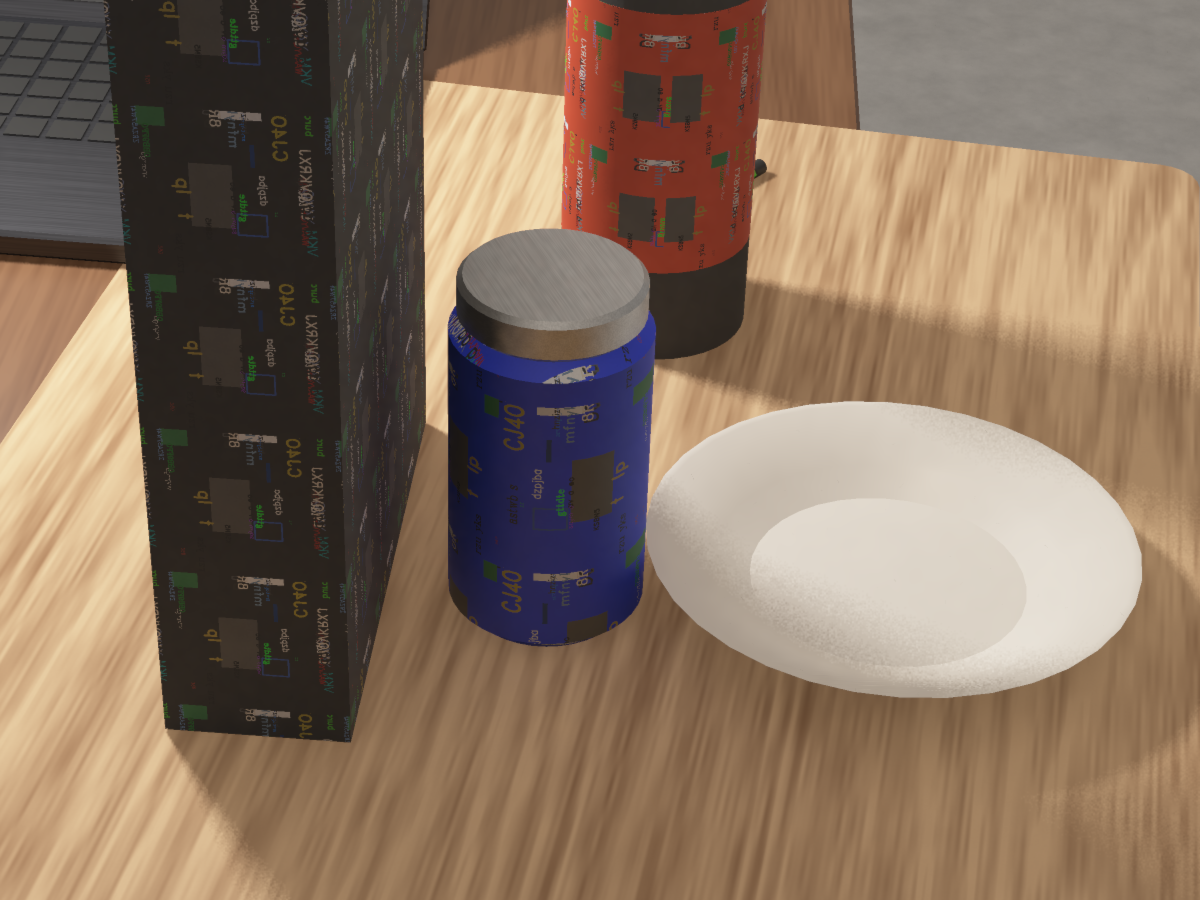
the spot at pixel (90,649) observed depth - 87.5 centimeters
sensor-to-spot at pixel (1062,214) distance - 114.3 centimeters
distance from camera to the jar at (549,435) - 82.7 centimeters
